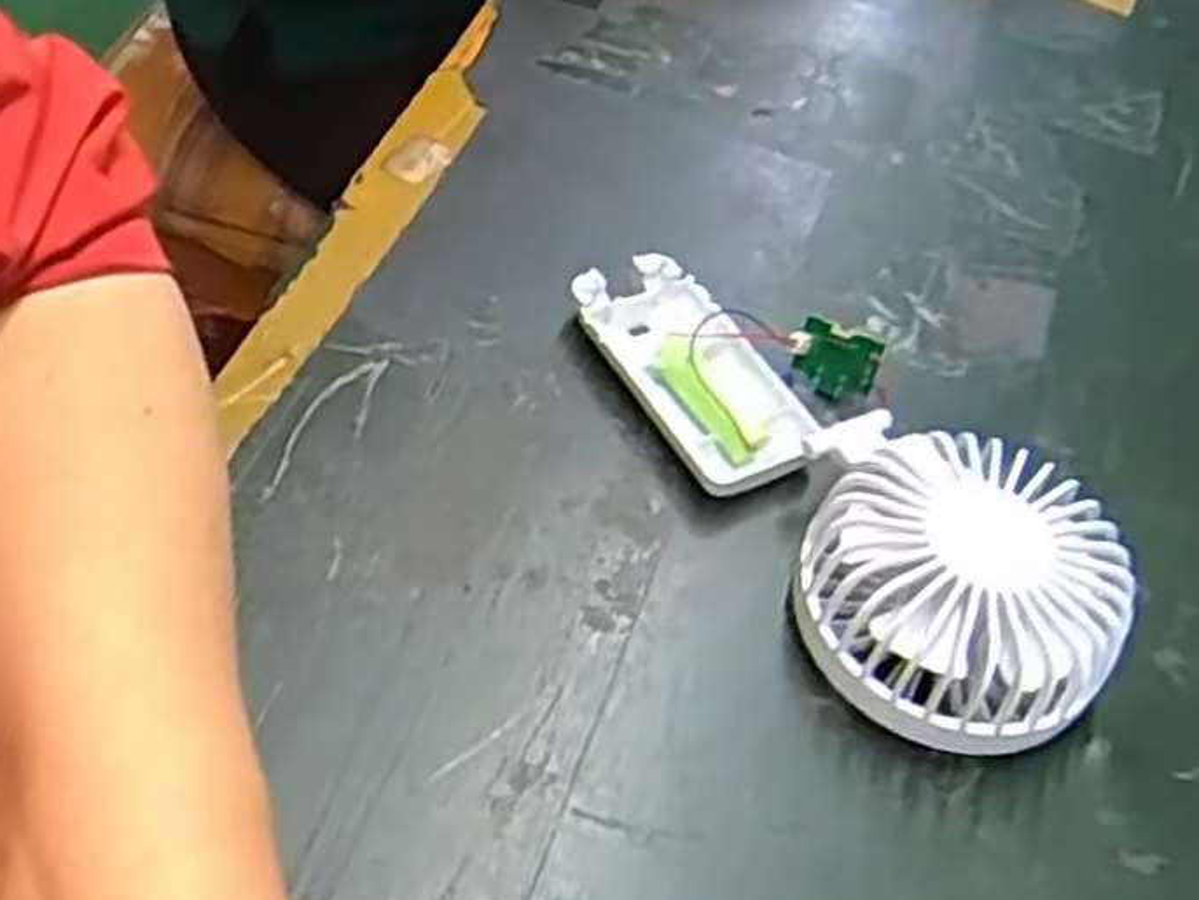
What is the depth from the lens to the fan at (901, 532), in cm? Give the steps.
Opposite edges: (570, 292), (1138, 598)
Physical span parallel to the image plane ≈ 19.4 cm
Span in the image = sqrt((1138 - 570)^2 + (598 - 292)^2) = 645 px
Focal length ≈ 1360 px
Distance = focal length * physical span / span in the image = 1360 * 19.4 / 645 = 40.9 cm
